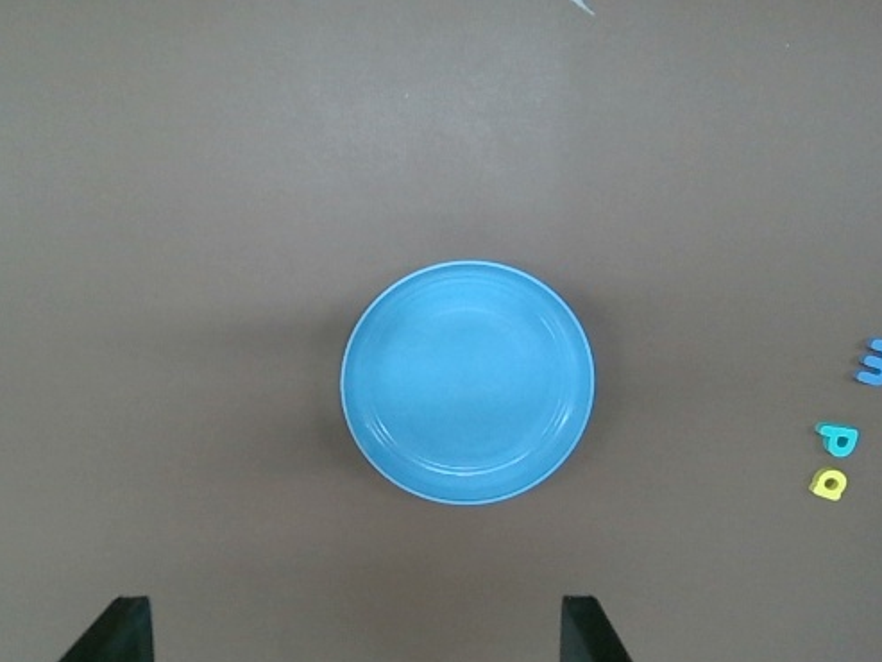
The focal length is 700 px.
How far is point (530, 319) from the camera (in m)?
0.543
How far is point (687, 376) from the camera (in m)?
0.559
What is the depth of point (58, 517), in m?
0.599
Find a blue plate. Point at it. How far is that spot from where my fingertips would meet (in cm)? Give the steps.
Where the fingertips would meet: pixel (359, 611), depth ≈ 16.4 cm
Blue plate: pixel (466, 367), depth ≈ 55.5 cm
Forward = object depth − fingertip depth = 55.5 − 16.4 = 39.1 cm
Right of the fingertips ≈ 6.1 cm
Down from the fingertips ≈ -4.8 cm
Straight-line distance = √(forward² + right² + down²) = √(39.1² + 6.1² + (-4.8)²) = 39.9 cm
